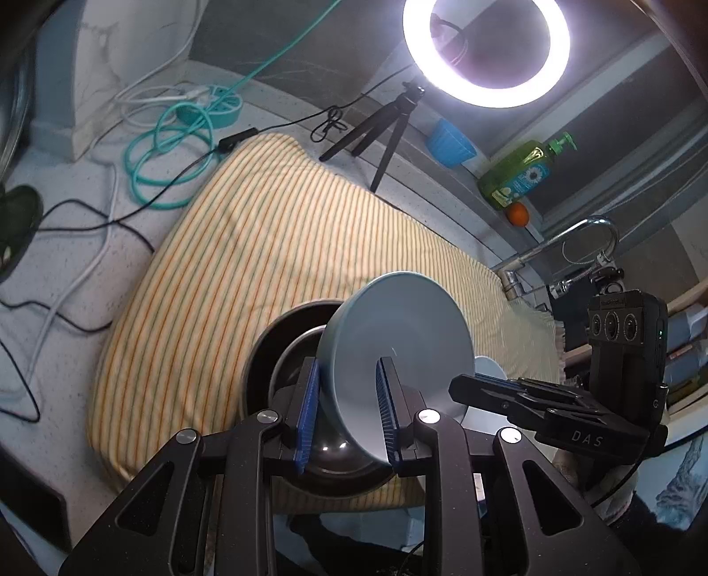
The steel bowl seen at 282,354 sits seven inches from the camera.
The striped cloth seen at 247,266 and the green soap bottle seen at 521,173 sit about twenty-three inches from each other.
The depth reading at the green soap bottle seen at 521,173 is nineteen inches.
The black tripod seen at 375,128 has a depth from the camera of sixteen inches.
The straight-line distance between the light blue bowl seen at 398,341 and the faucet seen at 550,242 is nineteen inches.
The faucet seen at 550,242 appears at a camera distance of seventeen inches.
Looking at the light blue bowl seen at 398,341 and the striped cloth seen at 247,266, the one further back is the striped cloth.
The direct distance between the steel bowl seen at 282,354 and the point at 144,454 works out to six inches.
